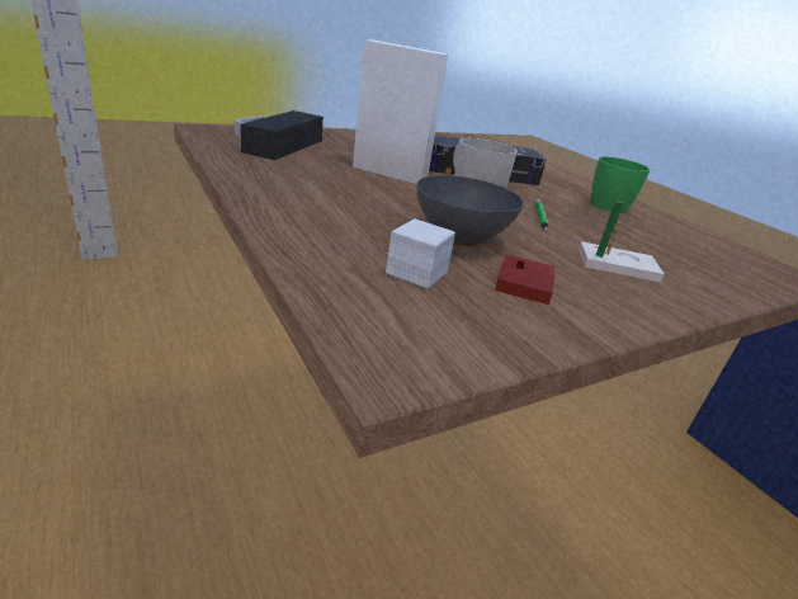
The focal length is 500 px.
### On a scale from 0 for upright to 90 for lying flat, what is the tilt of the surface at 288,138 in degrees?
0

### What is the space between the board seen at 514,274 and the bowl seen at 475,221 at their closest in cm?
2.8

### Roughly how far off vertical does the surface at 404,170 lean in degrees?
0

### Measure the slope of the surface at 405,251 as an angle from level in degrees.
90

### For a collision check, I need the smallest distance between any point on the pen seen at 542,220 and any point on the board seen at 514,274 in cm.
13.4

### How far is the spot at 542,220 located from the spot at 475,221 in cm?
18.3

